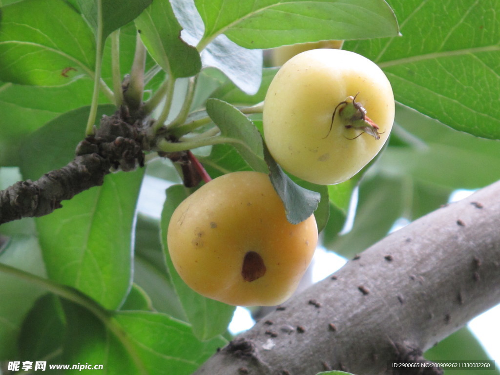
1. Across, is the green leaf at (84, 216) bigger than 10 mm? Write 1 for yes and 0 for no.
1
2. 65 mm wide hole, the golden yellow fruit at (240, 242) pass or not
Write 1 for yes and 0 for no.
1
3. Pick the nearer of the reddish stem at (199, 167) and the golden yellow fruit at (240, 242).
golden yellow fruit
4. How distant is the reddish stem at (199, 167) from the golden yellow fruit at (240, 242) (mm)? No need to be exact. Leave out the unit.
31
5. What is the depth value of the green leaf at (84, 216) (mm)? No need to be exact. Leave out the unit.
203
